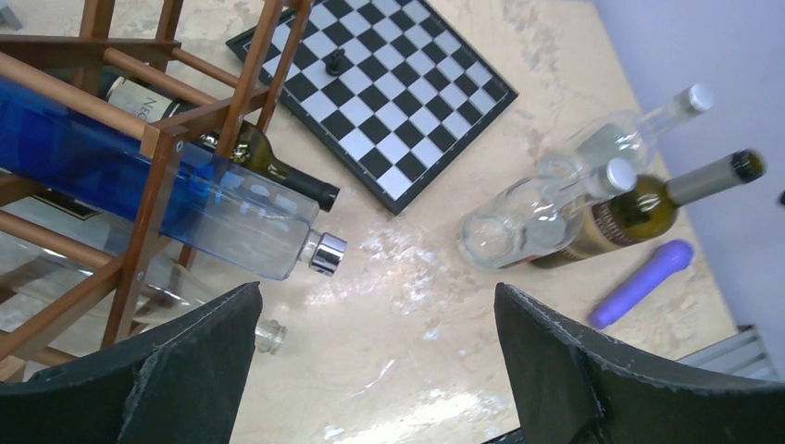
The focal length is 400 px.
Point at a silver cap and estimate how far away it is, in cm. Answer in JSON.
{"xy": [330, 247], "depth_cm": 33.3}
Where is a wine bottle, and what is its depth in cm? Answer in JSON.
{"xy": [129, 94], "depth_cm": 35.8}
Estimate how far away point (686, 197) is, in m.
0.383
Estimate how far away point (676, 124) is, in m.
0.457
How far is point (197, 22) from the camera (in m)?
0.529
